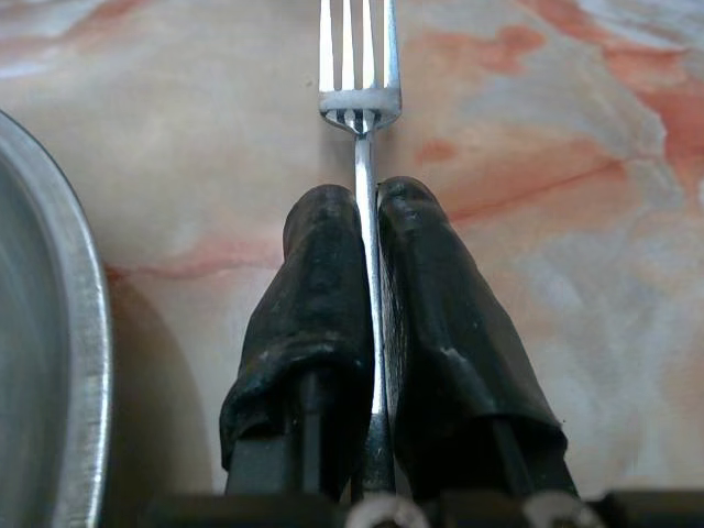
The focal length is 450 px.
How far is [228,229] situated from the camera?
0.116 m

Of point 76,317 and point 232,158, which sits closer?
point 76,317

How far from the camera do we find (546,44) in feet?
0.599

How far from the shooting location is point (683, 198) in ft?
0.445

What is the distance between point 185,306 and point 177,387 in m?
0.019

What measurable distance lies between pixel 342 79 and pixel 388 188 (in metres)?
0.050

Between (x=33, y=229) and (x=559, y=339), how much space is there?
113 millimetres

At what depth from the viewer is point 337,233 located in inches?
3.57

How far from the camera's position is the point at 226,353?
9.8cm

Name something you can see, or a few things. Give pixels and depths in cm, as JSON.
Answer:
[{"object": "fork", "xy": [361, 99], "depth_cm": 13.6}]

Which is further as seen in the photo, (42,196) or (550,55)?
(550,55)

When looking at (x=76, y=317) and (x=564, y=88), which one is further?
(x=564, y=88)

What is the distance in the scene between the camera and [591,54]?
0.181 metres

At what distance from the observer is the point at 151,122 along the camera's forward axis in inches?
5.43

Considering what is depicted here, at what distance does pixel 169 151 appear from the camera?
13.1cm

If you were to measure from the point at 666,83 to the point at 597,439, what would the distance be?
0.154 metres

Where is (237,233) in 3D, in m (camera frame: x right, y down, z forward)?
(-0.028, -0.006, 0.116)

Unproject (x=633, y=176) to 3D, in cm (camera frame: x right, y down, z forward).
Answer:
(9.2, -2.6, 13.9)
